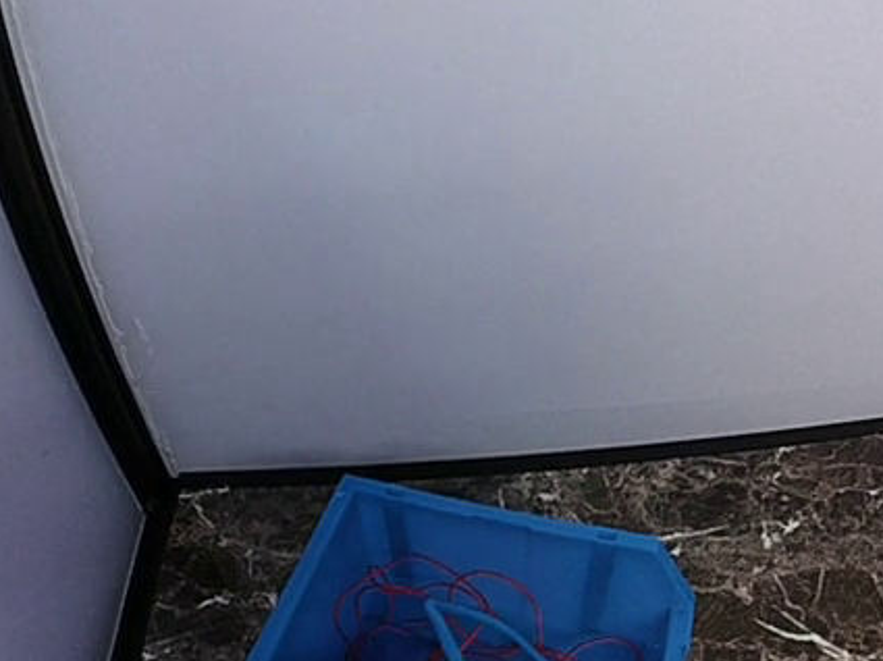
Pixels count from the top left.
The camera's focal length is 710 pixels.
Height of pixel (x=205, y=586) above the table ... 0.0 cm.
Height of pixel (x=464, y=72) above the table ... 32.8 cm.
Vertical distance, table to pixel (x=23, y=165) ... 31.2 cm.
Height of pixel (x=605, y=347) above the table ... 10.0 cm.
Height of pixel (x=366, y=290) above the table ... 16.9 cm.
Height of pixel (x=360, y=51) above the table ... 34.6 cm.
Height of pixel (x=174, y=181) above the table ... 27.2 cm.
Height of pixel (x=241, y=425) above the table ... 3.9 cm.
